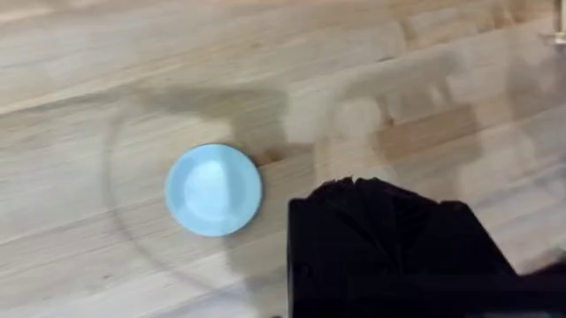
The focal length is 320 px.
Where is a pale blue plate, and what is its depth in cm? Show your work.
Location: (213, 189)
Endpoints: (165, 190), (263, 190)
Size in pixels = 263 - 165 = 98 px
Real size: about 11.8 cm
Distance from the camera = focal length * real size / size in pixels = 320 * 11.8 / 98 = 38.5 cm
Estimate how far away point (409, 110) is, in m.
0.451
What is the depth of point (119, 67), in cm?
37.2
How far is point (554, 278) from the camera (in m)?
0.109
